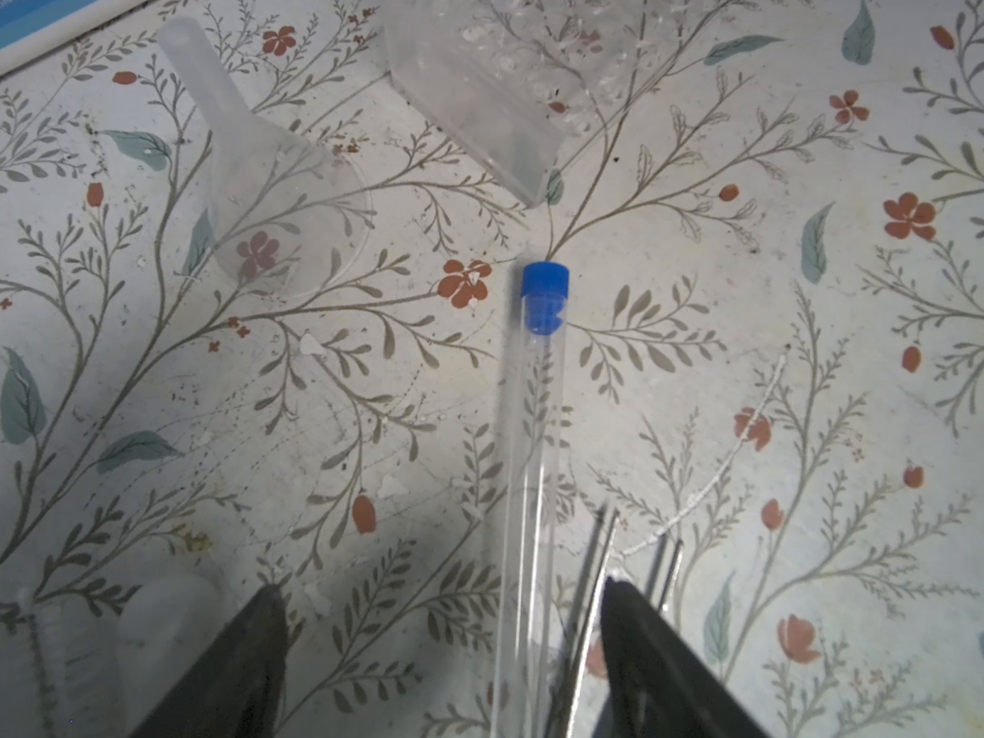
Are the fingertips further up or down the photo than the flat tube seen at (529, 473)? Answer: down
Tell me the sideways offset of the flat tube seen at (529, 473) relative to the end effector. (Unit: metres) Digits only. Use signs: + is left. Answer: -0.029
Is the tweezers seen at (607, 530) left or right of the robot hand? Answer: right
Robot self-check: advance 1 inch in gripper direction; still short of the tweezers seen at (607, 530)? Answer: yep
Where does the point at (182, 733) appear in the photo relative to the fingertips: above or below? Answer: below
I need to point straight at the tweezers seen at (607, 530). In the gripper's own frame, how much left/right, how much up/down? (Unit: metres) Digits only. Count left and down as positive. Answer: -0.052, 0.028
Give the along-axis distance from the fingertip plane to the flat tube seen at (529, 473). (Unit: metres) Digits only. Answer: 0.056
